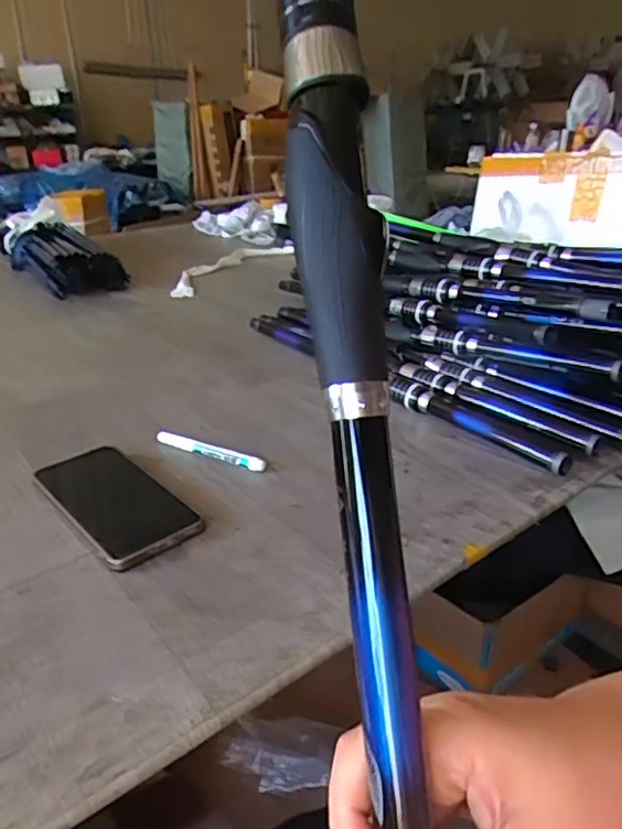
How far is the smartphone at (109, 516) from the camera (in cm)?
49.9
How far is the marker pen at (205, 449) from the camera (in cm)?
56.6
